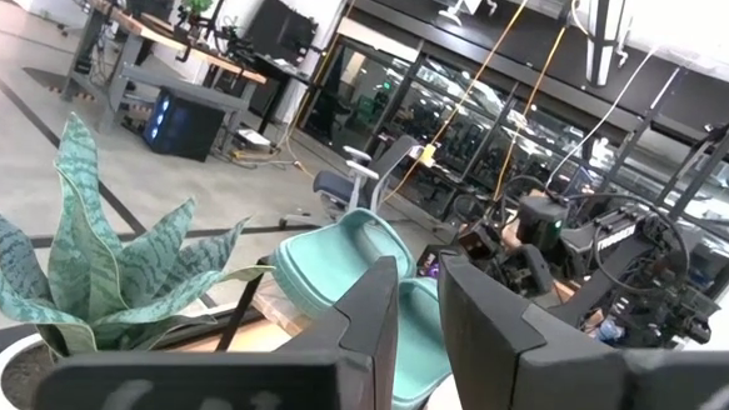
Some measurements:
Give the depth of the spot at (299, 201) relative to the camera.
=> Estimated at 3.87 m.
Which has the larger distance to the camera, the spot at (226, 69) or the spot at (279, 60)?
=> the spot at (279, 60)
Find which of the spot at (628, 60) and the spot at (120, 378) lies farther from the camera.
=> I think the spot at (628, 60).
Tell me how much more distant the spot at (689, 89) is than the spot at (29, 195).
=> 2.16 m farther.
How long would a straight line from the spot at (299, 201) to the spot at (120, 378) be?
=> Looks like 3.88 m.
Taking depth into account, what's the distance between the spot at (226, 69) and the spot at (689, 89)?
=> Estimated: 4.74 m.
Give an estimate of the distance between the spot at (628, 60) and the spot at (29, 195).
=> Around 5.35 m.
